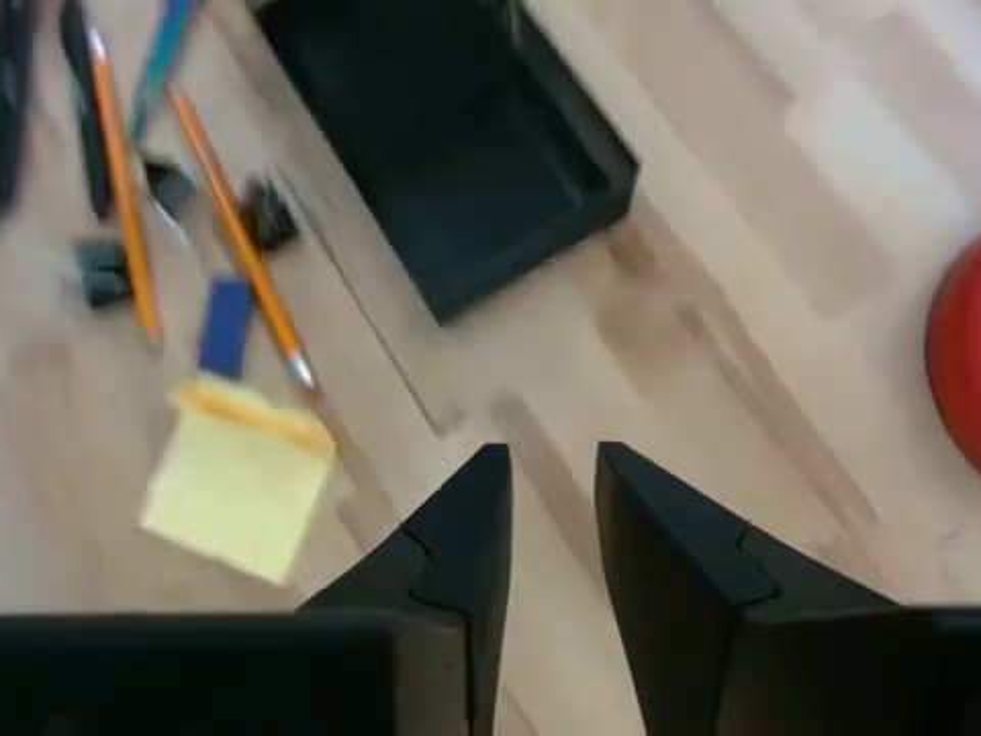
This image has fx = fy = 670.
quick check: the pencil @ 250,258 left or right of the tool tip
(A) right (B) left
(B) left
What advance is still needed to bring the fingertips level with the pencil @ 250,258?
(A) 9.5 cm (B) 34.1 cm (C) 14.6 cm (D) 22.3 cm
(D) 22.3 cm
